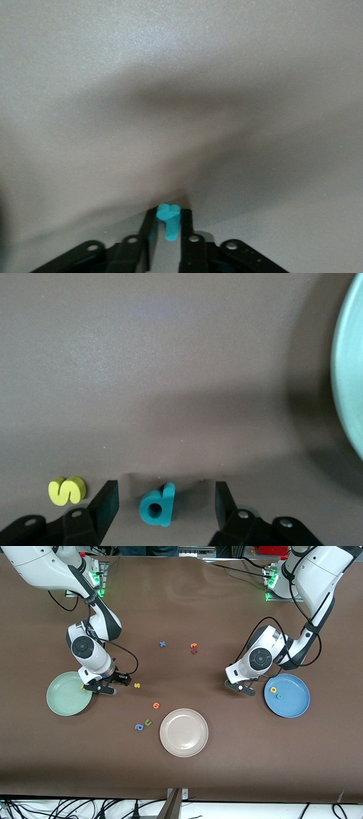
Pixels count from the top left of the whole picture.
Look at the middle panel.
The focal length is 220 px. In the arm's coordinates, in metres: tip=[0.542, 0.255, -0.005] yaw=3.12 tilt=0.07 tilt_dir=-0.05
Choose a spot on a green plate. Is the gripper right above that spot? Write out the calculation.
Green plate: at (349, 386)
Going straight down, the gripper lands at: (168, 490)
Offset right in the picture ≈ 0.112 m
Offset up in the picture ≈ 0.076 m
Picture right, in the arm's axes = (cos(yaw), sin(yaw)) = (cos(3.12), sin(3.12)) = (-1.000, 0.022)
Picture up, in the arm's axes = (-sin(yaw), cos(yaw)) = (-0.022, -1.000)
Move = offset right · picture right + offset up · picture up = 0.112 · (-1.000, 0.022) + 0.076 · (-0.022, -1.000) = (-0.114, -0.074) m
Target = tip + move = (0.542, 0.255) + (-0.114, -0.074) = (0.428, 0.181) m
Distance to move = √((-0.114)² + (-0.074)²) = 0.136 m
Lined up (within 0.02 m)? 0.136 ≥ 0.02, so no
